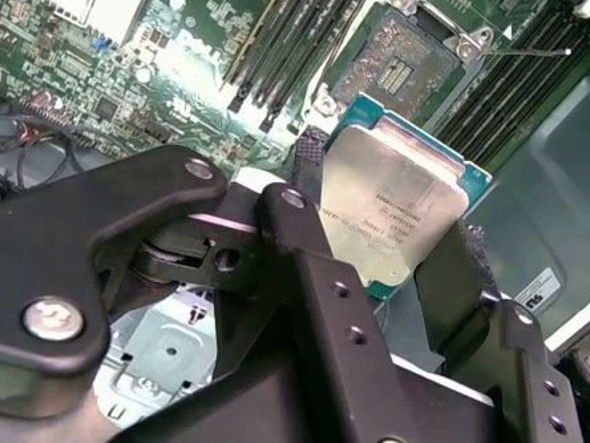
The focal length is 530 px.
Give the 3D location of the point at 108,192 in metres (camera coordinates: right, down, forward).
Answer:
(-0.030, -0.005, 0.089)

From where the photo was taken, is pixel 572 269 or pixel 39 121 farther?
pixel 39 121

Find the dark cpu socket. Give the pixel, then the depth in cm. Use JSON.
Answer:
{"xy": [411, 57], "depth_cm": 29.7}

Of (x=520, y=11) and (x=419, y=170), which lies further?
(x=520, y=11)

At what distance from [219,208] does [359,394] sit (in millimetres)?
53

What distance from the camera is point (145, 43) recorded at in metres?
0.31

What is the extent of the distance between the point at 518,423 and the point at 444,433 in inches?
0.49

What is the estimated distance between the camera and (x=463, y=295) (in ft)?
0.42

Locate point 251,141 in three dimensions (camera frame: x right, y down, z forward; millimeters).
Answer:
(-26, -49, 331)

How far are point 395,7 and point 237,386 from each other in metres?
0.26

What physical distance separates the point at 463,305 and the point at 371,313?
0.05m

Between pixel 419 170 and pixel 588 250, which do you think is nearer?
pixel 419 170

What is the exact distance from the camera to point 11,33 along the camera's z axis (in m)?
0.31

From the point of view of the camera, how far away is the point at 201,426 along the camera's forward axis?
6.2cm

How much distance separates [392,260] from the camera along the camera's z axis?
15.4 centimetres

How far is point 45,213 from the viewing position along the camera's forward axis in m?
0.08

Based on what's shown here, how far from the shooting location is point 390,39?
29.3 cm

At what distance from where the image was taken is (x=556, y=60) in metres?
0.29
